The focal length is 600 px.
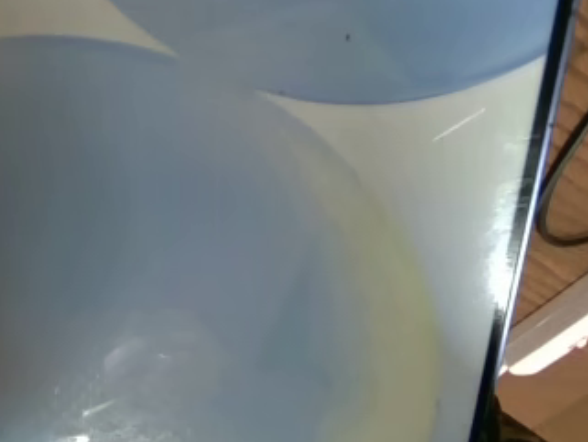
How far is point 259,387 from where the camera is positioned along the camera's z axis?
82mm

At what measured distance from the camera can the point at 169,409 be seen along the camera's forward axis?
82 millimetres

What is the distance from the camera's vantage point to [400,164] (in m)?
0.071

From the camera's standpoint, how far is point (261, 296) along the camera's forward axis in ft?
0.253

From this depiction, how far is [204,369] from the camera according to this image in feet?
0.263

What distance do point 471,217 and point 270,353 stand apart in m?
0.031

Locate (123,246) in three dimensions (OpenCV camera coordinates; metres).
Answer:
(-0.021, 0.003, 0.073)

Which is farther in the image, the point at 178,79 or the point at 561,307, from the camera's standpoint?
the point at 561,307

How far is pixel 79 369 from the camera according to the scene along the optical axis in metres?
0.078

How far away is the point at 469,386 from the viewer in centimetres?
8.3

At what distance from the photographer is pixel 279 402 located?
0.083 metres

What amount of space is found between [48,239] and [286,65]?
3.6cm

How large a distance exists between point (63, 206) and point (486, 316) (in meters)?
0.055

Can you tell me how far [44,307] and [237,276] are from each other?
0.025 metres

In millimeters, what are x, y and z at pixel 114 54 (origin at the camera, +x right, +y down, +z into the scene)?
(-20, -18, 64)

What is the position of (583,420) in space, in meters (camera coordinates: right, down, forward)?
(0.372, 0.259, 0.799)

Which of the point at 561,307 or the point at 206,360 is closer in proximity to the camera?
the point at 206,360

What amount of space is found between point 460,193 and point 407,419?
0.033 metres

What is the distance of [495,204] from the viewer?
2.90 inches
